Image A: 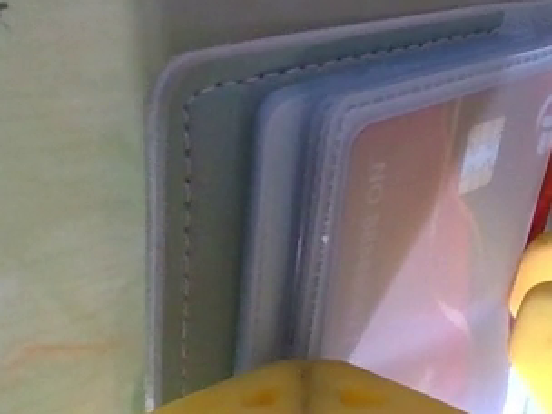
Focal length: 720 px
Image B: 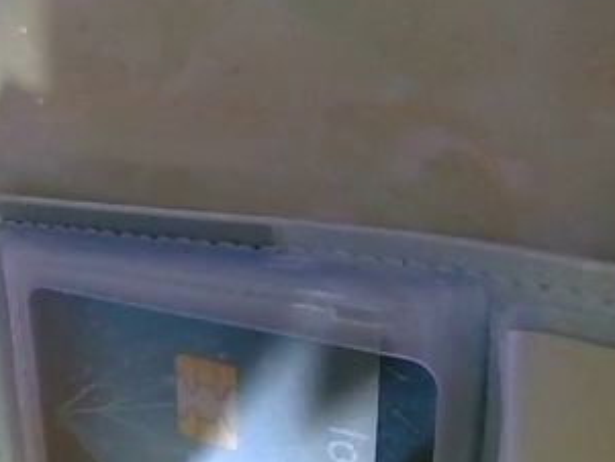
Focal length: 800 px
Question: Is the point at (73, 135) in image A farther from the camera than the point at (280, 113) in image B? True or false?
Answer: false

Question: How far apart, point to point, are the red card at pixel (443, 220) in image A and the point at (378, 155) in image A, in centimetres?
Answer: about 2.1 cm

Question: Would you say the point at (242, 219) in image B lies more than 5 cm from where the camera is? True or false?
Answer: true

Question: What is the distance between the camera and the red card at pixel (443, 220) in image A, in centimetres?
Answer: about 10.2 cm

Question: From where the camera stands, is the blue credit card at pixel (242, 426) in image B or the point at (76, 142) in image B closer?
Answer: the blue credit card at pixel (242, 426) in image B

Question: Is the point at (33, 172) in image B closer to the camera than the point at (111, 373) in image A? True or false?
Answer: false

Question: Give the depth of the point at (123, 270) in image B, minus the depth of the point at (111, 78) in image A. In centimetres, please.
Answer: 2.2 cm

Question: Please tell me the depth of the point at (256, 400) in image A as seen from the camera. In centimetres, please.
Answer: about 8.1 cm

